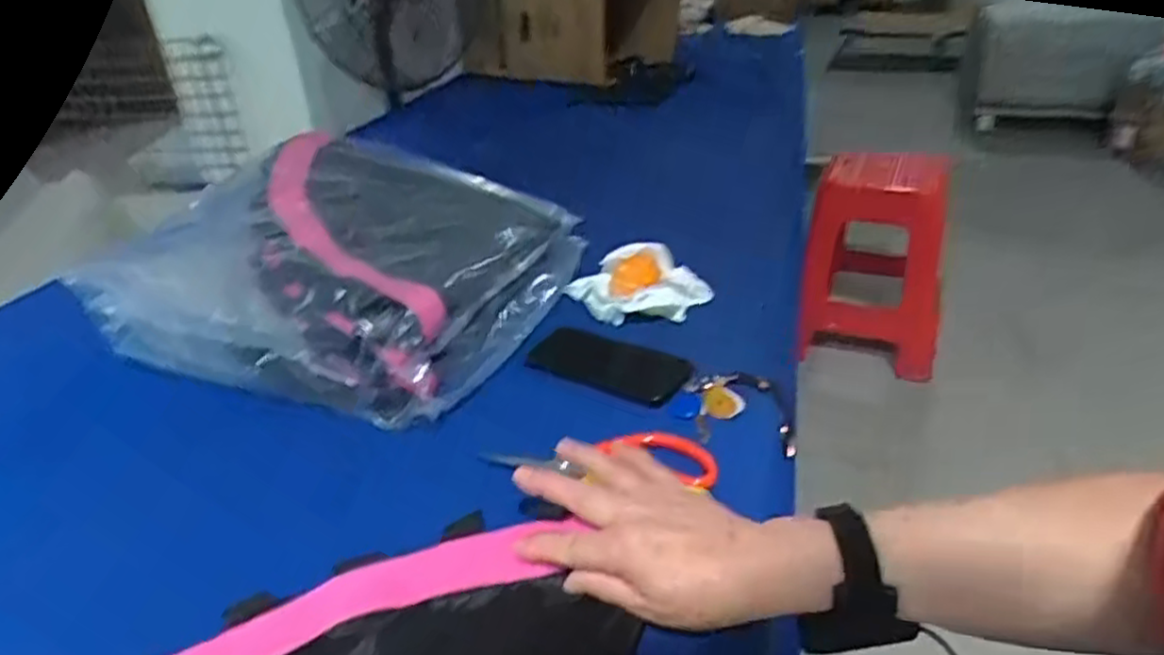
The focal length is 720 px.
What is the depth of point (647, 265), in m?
0.814
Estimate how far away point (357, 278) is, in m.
0.753
